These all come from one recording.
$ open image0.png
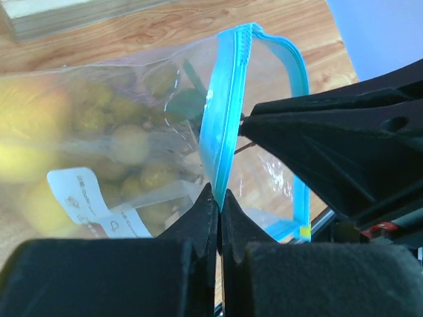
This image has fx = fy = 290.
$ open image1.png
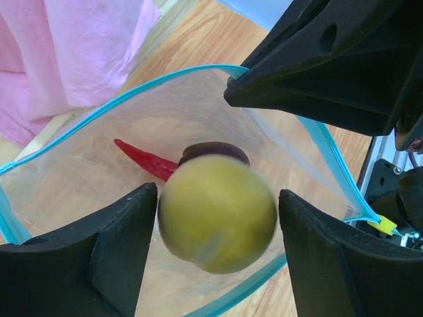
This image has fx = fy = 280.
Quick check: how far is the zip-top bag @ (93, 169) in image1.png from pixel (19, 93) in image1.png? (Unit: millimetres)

146

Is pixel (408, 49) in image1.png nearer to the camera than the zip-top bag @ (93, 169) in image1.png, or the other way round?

pixel (408, 49) in image1.png

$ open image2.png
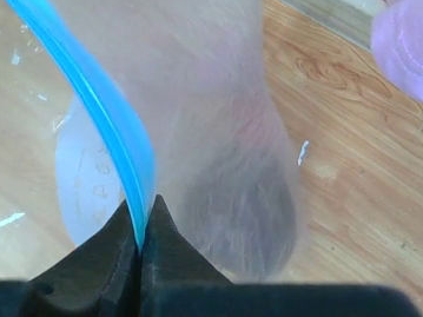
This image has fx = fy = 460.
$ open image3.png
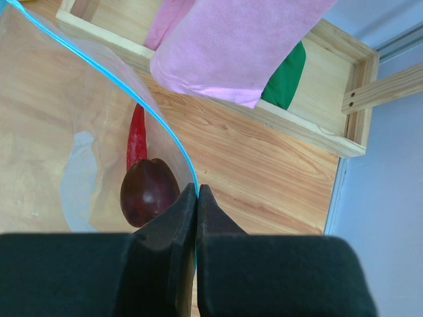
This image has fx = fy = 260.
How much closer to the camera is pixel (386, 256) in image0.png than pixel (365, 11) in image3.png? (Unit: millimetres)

516

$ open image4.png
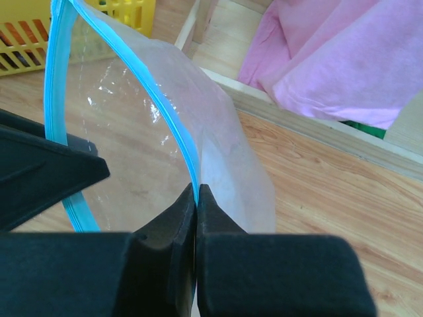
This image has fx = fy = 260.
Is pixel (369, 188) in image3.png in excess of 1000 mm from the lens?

No.

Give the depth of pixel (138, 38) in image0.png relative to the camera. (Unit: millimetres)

378

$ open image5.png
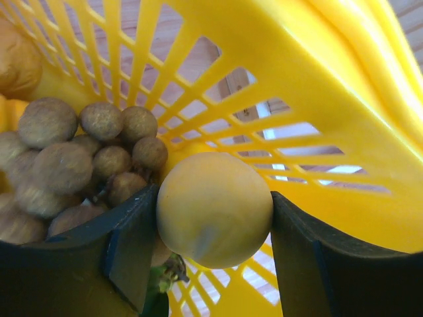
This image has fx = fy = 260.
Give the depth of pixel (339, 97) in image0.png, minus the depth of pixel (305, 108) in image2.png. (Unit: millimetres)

-247

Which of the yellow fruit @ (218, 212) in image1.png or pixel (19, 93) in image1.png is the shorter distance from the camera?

yellow fruit @ (218, 212) in image1.png

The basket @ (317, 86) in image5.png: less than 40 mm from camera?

No.

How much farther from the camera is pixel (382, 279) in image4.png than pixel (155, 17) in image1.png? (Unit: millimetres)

149

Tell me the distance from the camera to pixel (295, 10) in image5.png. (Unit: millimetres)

63

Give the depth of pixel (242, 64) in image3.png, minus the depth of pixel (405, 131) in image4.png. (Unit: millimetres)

-290

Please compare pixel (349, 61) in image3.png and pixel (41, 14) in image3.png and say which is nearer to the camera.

pixel (41, 14) in image3.png

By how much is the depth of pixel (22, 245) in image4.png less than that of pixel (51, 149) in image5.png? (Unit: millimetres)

81

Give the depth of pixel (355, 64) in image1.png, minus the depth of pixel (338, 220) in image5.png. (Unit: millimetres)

-44

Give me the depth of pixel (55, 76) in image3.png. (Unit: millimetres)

377

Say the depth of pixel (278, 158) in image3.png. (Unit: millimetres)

489

